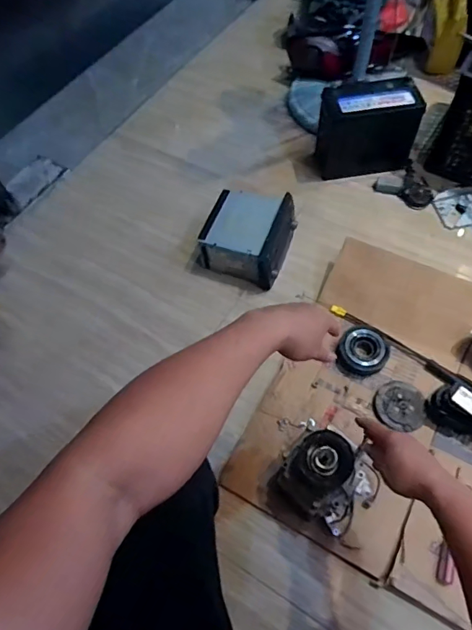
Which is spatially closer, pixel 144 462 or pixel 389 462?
pixel 144 462

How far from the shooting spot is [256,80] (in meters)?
1.821

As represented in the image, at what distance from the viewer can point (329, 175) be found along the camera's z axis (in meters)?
1.191

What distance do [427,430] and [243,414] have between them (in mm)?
375

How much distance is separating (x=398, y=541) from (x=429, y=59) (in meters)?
1.443

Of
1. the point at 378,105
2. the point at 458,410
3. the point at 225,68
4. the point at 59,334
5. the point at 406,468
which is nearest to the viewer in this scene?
the point at 406,468

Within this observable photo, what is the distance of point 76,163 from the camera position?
134.5 cm

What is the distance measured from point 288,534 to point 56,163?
1.187 m

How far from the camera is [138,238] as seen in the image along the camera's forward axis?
1.267 m

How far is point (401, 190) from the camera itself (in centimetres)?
119.7

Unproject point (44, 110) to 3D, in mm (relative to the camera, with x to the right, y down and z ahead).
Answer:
(-622, -664, 1447)

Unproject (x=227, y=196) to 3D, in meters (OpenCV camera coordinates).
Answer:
(-0.020, -0.288, 1.081)

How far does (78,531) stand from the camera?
292mm

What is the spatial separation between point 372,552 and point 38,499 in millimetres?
672

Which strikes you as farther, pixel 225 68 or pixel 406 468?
pixel 225 68

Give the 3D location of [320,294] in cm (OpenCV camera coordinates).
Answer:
(20.0, -4.8, 105.1)

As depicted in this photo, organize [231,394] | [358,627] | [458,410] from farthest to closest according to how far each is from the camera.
1. [458,410]
2. [358,627]
3. [231,394]

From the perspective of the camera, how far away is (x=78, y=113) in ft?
4.606

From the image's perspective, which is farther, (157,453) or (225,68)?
(225,68)

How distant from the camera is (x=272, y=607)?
2.526ft

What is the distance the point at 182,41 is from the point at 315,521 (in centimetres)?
165.9

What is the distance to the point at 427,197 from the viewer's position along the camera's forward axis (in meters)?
1.193

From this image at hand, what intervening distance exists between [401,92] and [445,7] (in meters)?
0.555
